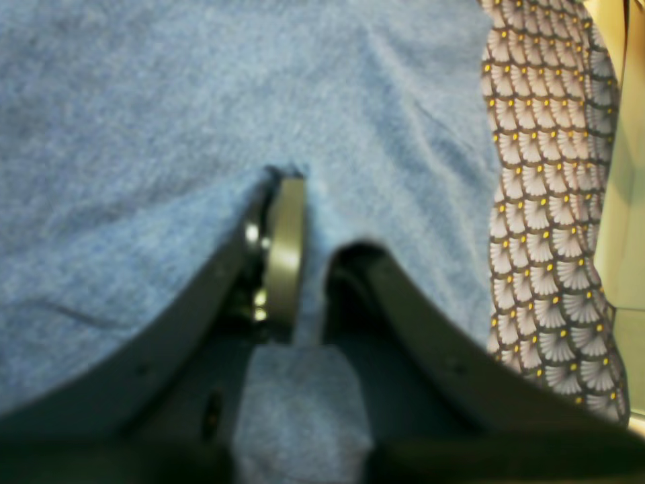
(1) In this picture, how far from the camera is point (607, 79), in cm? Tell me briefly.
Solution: In camera coordinates, point (607, 79) has a depth of 36.0 cm.
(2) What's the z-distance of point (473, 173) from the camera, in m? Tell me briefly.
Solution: Relative to the camera, point (473, 173) sits at a depth of 0.252 m.
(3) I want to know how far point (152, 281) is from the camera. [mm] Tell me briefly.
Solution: Seen from the camera, point (152, 281) lies at a depth of 131 mm.
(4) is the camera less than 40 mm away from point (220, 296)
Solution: No.
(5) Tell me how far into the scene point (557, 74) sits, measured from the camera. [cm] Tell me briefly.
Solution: Point (557, 74) appears at a camera distance of 31.9 cm.
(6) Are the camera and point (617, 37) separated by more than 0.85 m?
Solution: No.
